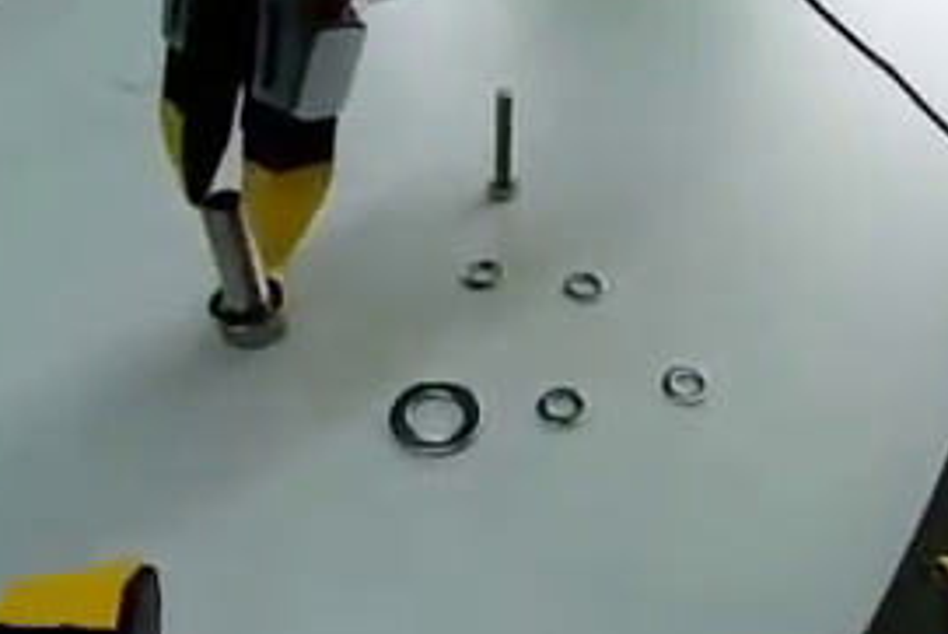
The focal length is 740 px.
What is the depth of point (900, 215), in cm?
39.7
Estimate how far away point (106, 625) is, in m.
0.08
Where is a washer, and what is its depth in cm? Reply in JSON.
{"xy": [414, 397], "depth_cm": 28.1}
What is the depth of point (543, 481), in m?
0.25
